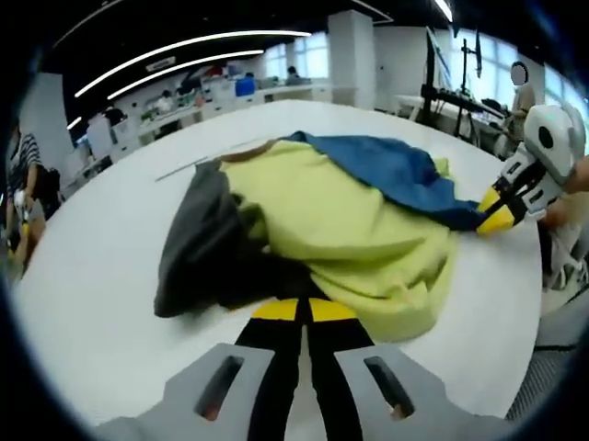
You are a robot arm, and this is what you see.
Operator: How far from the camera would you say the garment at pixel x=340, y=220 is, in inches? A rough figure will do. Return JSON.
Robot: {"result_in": 7}
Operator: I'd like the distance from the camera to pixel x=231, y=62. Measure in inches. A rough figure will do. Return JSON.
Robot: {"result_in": 153}
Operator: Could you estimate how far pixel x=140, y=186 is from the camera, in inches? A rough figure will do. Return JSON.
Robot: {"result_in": 12}
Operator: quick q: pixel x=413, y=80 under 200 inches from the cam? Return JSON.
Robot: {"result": true}
